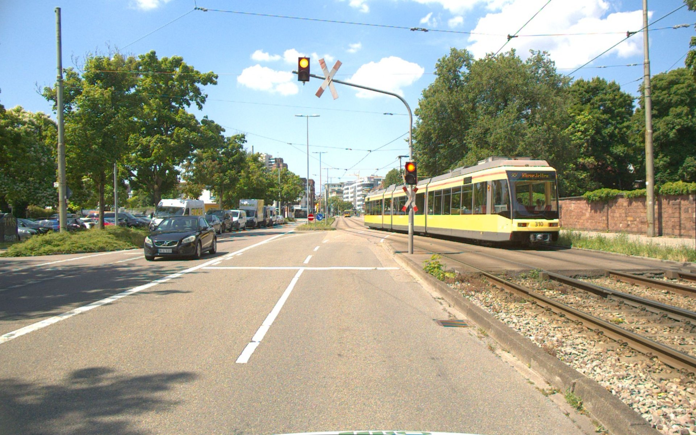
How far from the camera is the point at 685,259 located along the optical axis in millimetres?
15149

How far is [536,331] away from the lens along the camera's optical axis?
24.9 feet

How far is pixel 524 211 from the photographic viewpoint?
21.3 metres

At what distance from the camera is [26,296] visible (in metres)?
11.2

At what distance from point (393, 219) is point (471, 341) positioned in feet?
119

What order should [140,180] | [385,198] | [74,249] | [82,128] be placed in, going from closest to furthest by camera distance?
1. [74,249]
2. [82,128]
3. [140,180]
4. [385,198]

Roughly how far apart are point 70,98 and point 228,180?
98.9 feet

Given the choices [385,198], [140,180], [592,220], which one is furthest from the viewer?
[385,198]

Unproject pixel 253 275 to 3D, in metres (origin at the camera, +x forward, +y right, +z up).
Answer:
(14.47, -2.47, -1.45)

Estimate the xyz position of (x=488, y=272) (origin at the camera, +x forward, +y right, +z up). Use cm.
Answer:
(1357, 312, -128)

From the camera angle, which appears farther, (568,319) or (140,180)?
(140,180)

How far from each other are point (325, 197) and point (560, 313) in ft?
163

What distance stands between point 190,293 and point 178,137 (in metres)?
28.8

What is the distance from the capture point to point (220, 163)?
2443 inches

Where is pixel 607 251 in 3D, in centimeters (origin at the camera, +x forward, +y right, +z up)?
(1901, 825, -116)

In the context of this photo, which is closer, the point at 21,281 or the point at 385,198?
the point at 21,281

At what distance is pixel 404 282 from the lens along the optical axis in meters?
13.1

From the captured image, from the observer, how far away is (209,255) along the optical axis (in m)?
21.6

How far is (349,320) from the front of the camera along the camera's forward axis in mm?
8567

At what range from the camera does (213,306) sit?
965cm

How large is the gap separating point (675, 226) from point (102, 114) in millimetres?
28301

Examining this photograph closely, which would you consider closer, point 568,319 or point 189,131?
point 568,319

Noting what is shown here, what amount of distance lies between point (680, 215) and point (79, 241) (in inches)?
1043
